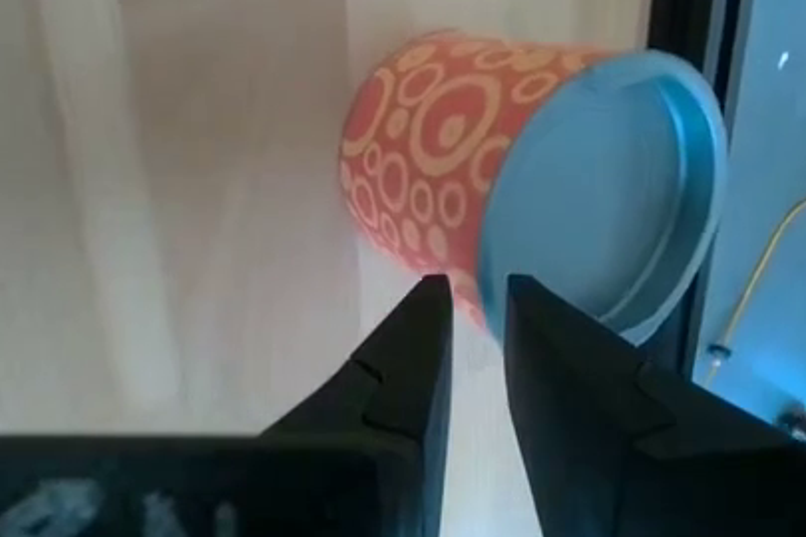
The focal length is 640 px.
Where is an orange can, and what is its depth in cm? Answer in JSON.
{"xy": [478, 215], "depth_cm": 11.0}
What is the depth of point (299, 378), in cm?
16.3
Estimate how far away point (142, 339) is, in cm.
13.9
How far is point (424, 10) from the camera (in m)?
0.150
